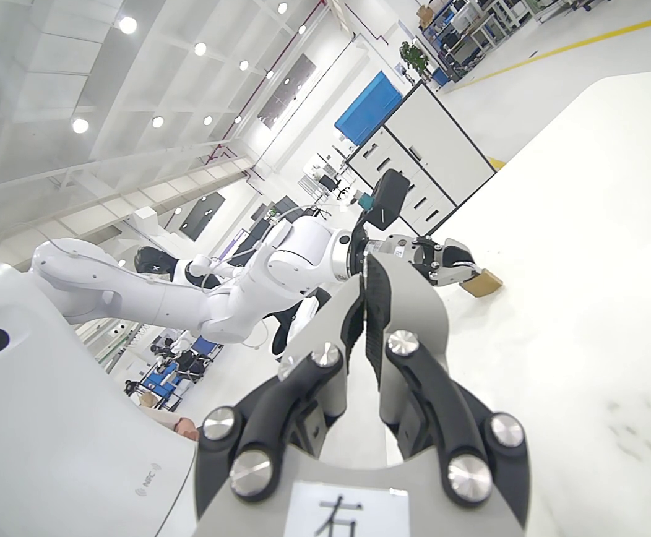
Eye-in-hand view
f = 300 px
the lock at (486, 283) depth from viewpoint: 35.7cm
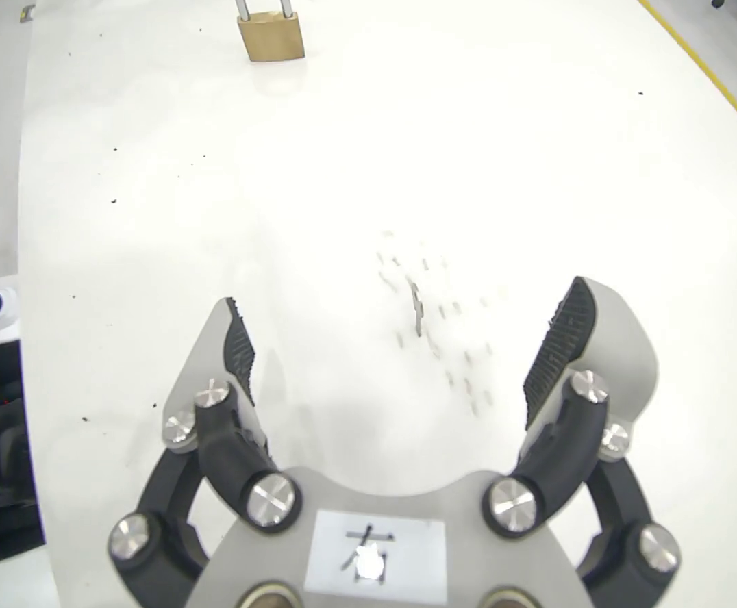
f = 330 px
the small grey key at (419, 315) depth from viewpoint: 19.1cm
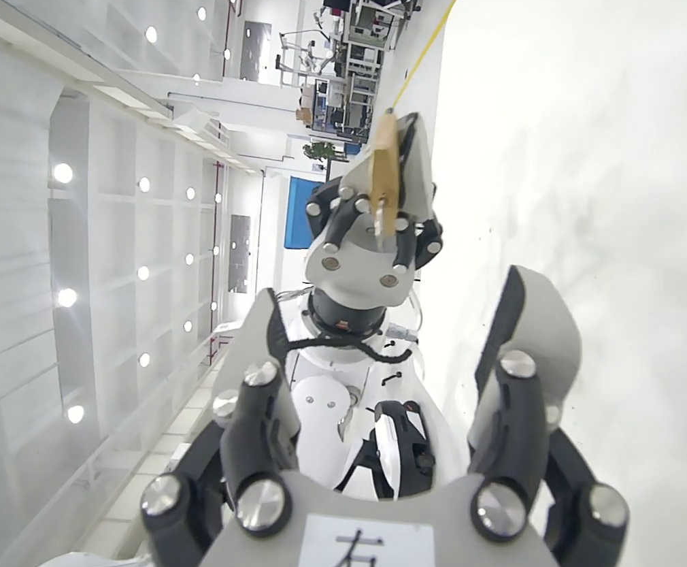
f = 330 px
the small key at (380, 218) depth from viewpoint: 14.6cm
